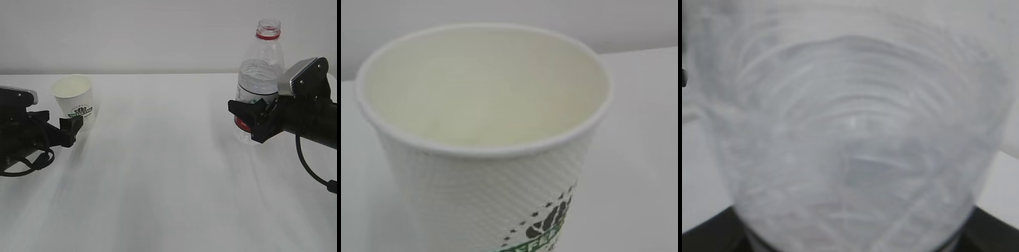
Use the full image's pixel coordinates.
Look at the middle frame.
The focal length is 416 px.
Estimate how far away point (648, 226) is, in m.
0.247
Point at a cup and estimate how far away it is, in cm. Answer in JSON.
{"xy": [487, 162], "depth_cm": 11.2}
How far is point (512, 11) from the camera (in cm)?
38.3
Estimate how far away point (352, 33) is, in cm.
36.0
